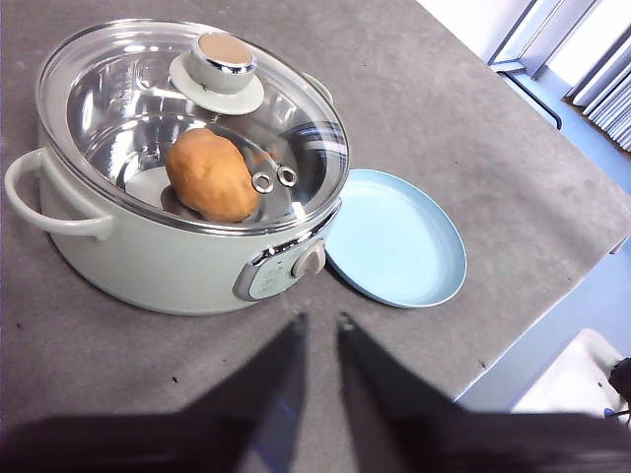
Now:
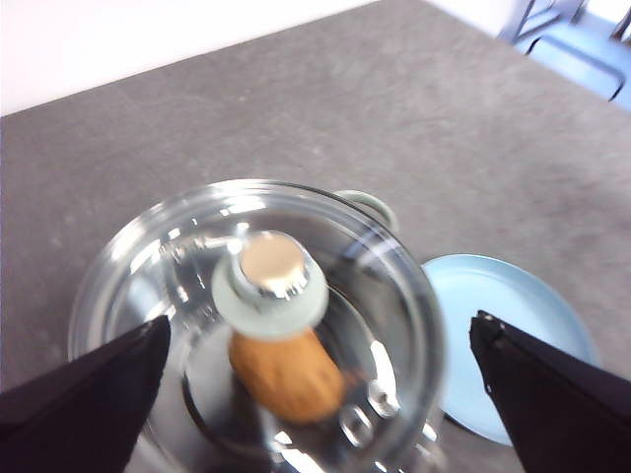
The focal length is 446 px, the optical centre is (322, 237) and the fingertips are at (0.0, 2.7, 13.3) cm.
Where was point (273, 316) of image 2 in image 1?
[215, 94]
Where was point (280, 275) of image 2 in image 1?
[229, 61]
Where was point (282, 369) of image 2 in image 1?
[211, 166]
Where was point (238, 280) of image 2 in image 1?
[194, 53]
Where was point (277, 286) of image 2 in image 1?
[224, 63]
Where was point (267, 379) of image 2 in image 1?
[196, 171]
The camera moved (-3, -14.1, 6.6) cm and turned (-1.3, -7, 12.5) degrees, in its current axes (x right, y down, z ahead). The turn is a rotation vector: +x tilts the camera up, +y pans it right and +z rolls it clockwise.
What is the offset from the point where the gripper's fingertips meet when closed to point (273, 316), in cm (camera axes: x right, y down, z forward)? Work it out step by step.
Same point in image 1: (215, 94)
Lens distortion: small
With the camera's turn undone = (215, 94) rotated by (1.3, 7, -12.5) degrees = (242, 107)
Parallax in y = 107 - 316 = -209 px
Pixels from centre = 107 - 237 = -130 px
Depth = (focal length * move down - pixels from centre * move ahead) / parallax = (446 * (-14.1) - (-130) * 6.6) / (-209) = (-6288.6 - (-858)) / (-209) = -5430.6 / (-209) = 26.0 cm
Right of the camera = (x - centre x) * depth / focal length = (273 - 322) * 26.0 / 446 = -2.9 cm
Down from the camera = (y - centre y) * depth / focal length = (316 - 237) * 26.0 / 446 = 4.6 cm
Offset = (right, down, depth) - fingertips = (-2.9, 4.6, 26.0) - (0.0, 2.7, 13.3) = (-2.9, 1.9, 12.7) cm
Between the fingers? no
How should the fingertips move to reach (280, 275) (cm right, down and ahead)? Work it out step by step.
Same point in image 1: (229, 61)
Lens distortion: small
With the camera's turn undone = (229, 61) rotated by (1.3, 7, -12.5) degrees = (248, 72)
Parallax in y = 72 - 275 = -203 px
Pixels from centre = 72 - 237 = -165 px
Depth = (focal length * move down - pixels from centre * move ahead) / parallax = (446 * (-14.1) - (-165) * 6.6) / (-203) = (-6288.6 - (-1089)) / (-203) = -5199.6 / (-203) = 25.6 cm
Right of the camera = (x - centre x) * depth / focal length = (280 - 322) * 25.6 / 446 = -2.4 cm
Down from the camera = (y - centre y) * depth / focal length = (275 - 237) * 25.6 / 446 = 2.2 cm
Offset = (right, down, depth) - fingertips = (-2.4, 2.2, 25.6) - (0.0, 2.7, 13.3) = (-2.4, -0.5, 12.3) cm
Between the fingers? no
